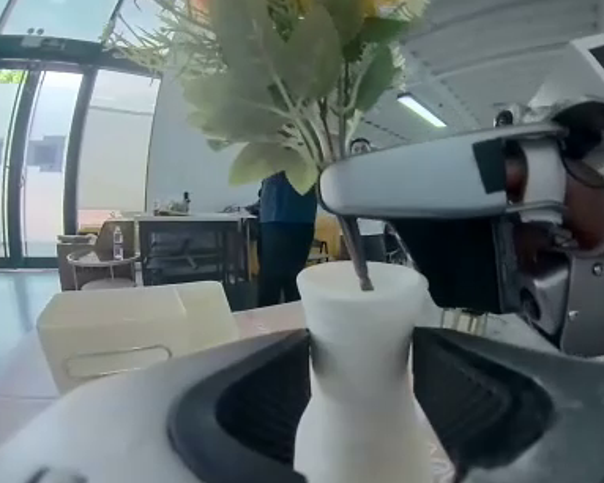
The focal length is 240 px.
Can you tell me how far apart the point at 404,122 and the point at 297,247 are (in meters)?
3.697

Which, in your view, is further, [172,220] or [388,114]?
[388,114]

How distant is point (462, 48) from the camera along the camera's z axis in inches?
58.82

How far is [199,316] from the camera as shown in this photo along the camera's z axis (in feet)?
1.086

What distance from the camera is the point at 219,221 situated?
5.626 ft

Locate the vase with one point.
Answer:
(358, 438)

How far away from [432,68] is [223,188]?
9.693 ft

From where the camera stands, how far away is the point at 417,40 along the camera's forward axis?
5.226ft

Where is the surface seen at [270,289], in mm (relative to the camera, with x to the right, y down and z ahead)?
(-212, 319, 1611)

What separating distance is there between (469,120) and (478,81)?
1060mm

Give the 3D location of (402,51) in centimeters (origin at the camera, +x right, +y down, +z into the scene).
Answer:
(92.2, -189.1, 176.3)

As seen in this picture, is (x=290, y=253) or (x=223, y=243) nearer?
(x=290, y=253)

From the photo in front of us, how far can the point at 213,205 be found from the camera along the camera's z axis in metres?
3.043

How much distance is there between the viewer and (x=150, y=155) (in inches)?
101.48

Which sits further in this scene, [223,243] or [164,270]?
[223,243]

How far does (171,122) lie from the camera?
8.517 ft

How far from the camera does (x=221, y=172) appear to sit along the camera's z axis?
9.865 feet
